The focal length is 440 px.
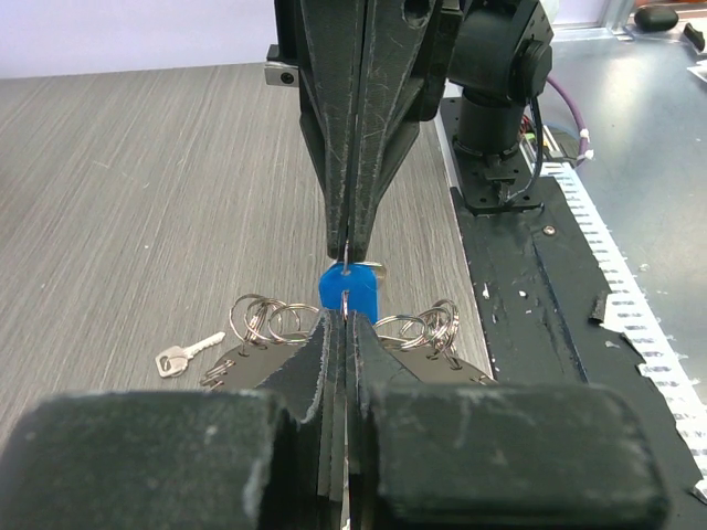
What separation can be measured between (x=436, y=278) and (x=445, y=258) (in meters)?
0.024

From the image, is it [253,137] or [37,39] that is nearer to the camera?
[253,137]

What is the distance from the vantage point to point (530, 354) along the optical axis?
30.6 cm

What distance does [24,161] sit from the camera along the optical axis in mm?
501

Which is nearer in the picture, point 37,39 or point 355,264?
point 355,264

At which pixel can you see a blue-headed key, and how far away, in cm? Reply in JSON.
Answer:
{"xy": [348, 289], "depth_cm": 15.0}

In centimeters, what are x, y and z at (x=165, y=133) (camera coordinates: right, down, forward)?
(-23.0, -16.3, 52.4)

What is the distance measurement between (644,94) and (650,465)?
0.622 meters

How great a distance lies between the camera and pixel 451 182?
0.434 metres

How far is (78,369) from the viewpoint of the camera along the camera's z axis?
0.319 m

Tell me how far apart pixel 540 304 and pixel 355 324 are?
251 millimetres

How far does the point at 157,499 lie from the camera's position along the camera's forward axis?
0.096 ft

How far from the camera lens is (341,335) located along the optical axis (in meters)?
0.119

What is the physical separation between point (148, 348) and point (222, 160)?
23.6cm

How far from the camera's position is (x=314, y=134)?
177mm

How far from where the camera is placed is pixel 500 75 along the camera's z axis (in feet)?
1.145

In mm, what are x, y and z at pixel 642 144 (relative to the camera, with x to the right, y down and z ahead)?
(305, -130, 454)

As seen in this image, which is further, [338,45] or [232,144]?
[232,144]
